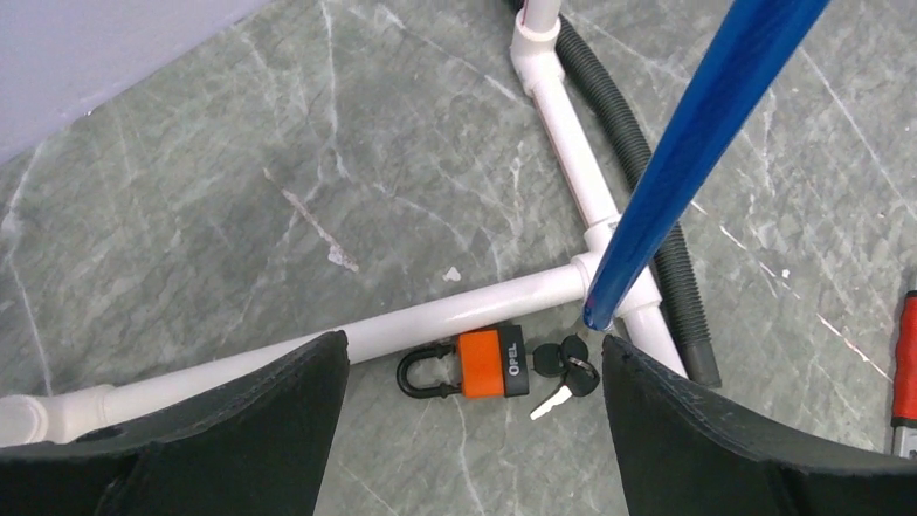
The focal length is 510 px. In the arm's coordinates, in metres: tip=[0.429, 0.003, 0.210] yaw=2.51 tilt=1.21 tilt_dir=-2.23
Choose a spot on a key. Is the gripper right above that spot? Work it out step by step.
Key: at (580, 383)
Spot straight below the gripper: (460, 403)
Gap right in the picture ≈ 0.080 m
Gap up in the picture ≈ 0.014 m
Picture right, in the arm's axes = (cos(yaw), sin(yaw)) = (cos(2.51), sin(2.51)) = (-0.807, 0.590)
Picture up, in the arm's axes = (-sin(yaw), cos(yaw)) = (-0.590, -0.807)
Move = gap right × picture right + gap up × picture up = 0.080 × (-0.807, 0.590) + 0.014 × (-0.590, -0.807) = (-0.073, 0.036) m
Goal = tip + move = (0.429, 0.003) + (-0.073, 0.036) = (0.356, 0.039) m
Length of the move = √((-0.073)² + 0.036²) = 0.081 m
Lined up (within 0.02 m)? 0.081 ≥ 0.02, so no
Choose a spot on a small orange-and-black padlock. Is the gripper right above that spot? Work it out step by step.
Small orange-and-black padlock: at (487, 348)
Spot straight below the gripper: (460, 403)
Gap right in the picture ≈ 0.015 m
Gap up in the picture ≈ 0.033 m
Picture right, in the arm's axes = (cos(yaw), sin(yaw)) = (cos(2.51), sin(2.51)) = (-0.807, 0.590)
Picture up, in the arm's axes = (-sin(yaw), cos(yaw)) = (-0.590, -0.807)
Move = gap right × picture right + gap up × picture up = 0.015 × (-0.807, 0.590) + 0.033 × (-0.590, -0.807) = (-0.032, -0.018) m
Goal = tip + move = (0.429, 0.003) + (-0.032, -0.018) = (0.397, -0.015) m
Length of the move = √((-0.032)² + (-0.018)²) = 0.037 m
Lined up (within 0.02 m)? 0.037 ≥ 0.02, so no
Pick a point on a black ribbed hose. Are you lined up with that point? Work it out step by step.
Black ribbed hose: at (683, 310)
Spot straight below the gripper: (460, 403)
Gap right in the picture ≈ 0.152 m
Gap up in the picture ≈ 0.064 m
Picture right, in the arm's axes = (cos(yaw), sin(yaw)) = (cos(2.51), sin(2.51)) = (-0.807, 0.590)
Picture up, in the arm's axes = (-sin(yaw), cos(yaw)) = (-0.590, -0.807)
Move = gap right × picture right + gap up × picture up = 0.152 × (-0.807, 0.590) + 0.064 × (-0.590, -0.807) = (-0.160, 0.038) m
Goal = tip + move = (0.429, 0.003) + (-0.160, 0.038) = (0.269, 0.041) m
Length of the move = √((-0.160)² + 0.038²) = 0.164 m
Lined up (within 0.02 m)? 0.164 ≥ 0.02, so no
